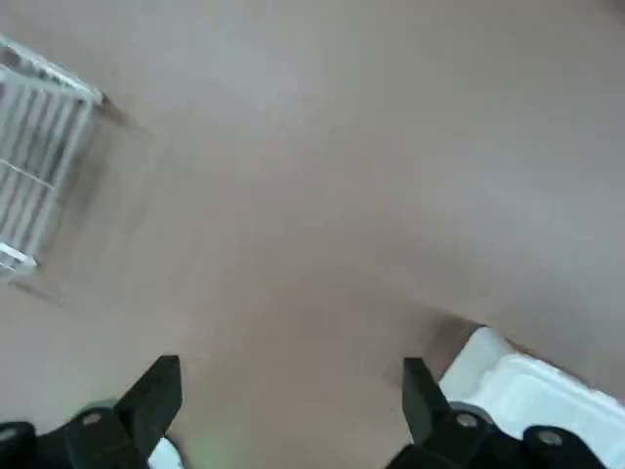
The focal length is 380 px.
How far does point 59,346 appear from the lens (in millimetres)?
654

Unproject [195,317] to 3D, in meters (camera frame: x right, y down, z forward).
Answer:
(-0.197, 0.129, 0.631)

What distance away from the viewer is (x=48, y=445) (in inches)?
3.77

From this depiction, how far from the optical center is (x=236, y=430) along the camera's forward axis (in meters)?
0.679

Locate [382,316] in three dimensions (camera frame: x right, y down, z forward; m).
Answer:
(0.111, 0.124, 0.617)

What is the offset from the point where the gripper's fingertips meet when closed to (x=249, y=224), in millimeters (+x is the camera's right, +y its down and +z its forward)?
(-92, -75, 434)

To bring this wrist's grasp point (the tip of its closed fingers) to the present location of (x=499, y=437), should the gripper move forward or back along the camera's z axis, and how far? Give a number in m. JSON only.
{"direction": "back", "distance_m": 0.061}

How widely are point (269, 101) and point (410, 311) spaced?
0.391m

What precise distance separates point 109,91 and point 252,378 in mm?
507

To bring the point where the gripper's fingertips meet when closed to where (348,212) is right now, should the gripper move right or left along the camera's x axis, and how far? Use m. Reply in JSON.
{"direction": "right", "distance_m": 0.060}

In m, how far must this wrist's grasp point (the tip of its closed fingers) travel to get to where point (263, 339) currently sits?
0.499

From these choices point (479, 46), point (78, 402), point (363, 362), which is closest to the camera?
point (479, 46)

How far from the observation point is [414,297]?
607mm

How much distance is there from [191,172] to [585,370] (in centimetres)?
71.4

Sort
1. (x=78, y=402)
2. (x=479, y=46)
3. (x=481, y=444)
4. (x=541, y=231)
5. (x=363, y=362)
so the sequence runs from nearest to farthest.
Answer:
(x=481, y=444)
(x=479, y=46)
(x=541, y=231)
(x=363, y=362)
(x=78, y=402)

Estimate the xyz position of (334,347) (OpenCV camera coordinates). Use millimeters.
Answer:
(34, 180, 633)

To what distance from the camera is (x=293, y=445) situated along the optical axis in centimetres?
68.1

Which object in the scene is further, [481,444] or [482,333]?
[482,333]

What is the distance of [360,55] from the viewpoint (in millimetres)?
527

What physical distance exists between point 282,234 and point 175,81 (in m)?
0.273

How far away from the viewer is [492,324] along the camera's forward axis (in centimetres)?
61.2

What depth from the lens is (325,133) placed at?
1.817 ft

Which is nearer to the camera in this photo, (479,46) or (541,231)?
(479,46)

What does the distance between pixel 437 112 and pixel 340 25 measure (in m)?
0.182

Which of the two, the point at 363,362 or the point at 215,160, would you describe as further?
the point at 363,362

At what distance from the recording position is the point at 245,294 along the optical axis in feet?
2.027

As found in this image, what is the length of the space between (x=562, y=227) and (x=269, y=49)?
507mm
